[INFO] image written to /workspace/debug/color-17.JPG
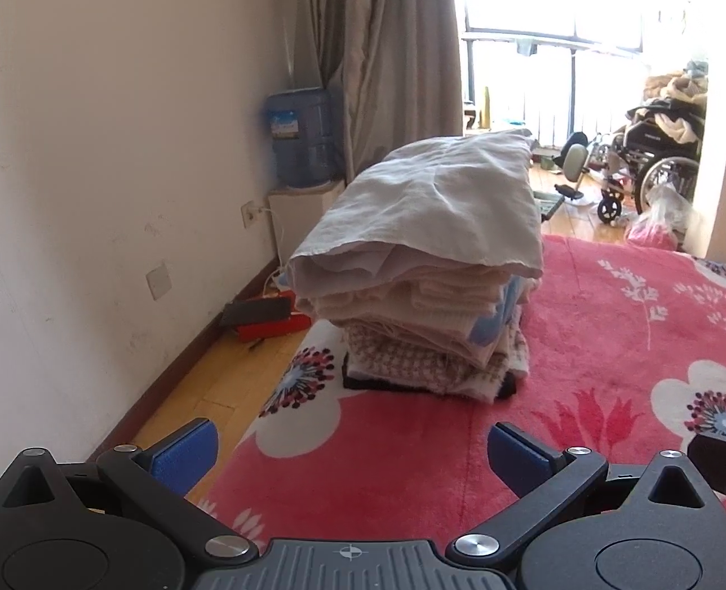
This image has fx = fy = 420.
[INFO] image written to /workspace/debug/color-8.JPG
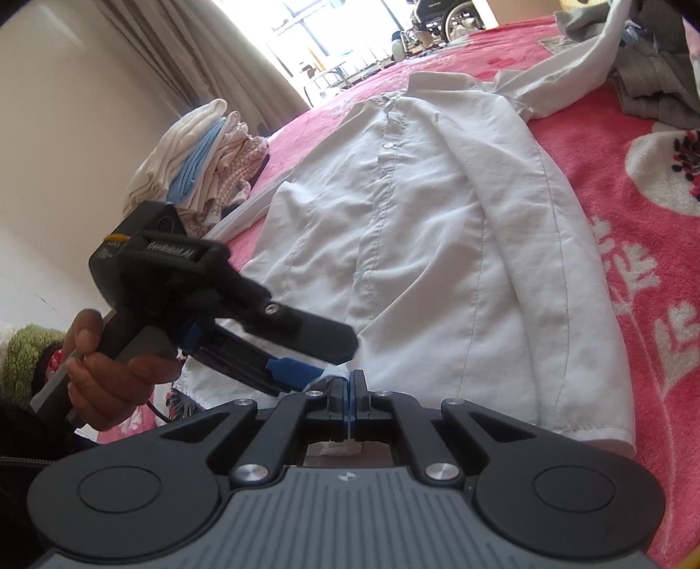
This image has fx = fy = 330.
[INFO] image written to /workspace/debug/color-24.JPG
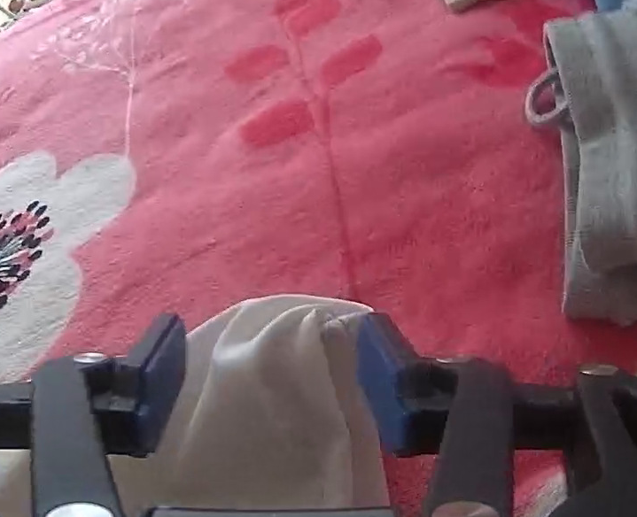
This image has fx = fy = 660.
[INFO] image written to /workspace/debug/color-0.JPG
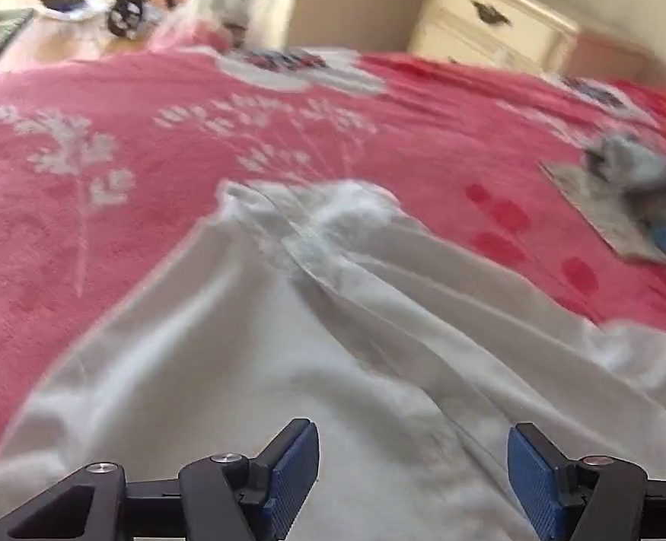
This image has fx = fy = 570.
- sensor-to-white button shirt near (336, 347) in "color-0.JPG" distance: 33.1cm.
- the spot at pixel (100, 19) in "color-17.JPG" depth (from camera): 79.2cm.
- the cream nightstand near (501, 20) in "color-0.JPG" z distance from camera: 134.0cm.
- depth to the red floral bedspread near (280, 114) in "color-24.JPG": 41.1cm.
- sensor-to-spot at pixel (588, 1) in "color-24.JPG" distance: 36.6cm.
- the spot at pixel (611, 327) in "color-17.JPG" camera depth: 57.2cm.
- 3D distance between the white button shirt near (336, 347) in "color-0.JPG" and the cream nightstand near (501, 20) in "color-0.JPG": 129.9cm.
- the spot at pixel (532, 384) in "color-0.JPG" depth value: 32.6cm.
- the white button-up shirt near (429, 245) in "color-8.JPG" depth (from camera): 23.8cm.
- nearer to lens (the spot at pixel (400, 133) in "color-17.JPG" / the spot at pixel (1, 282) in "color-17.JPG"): The spot at pixel (1, 282) in "color-17.JPG".
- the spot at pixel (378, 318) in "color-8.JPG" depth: 22.5cm.
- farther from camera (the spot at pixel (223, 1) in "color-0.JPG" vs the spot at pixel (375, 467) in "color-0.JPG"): The spot at pixel (223, 1) in "color-0.JPG".
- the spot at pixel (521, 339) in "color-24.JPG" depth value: 24.5cm.
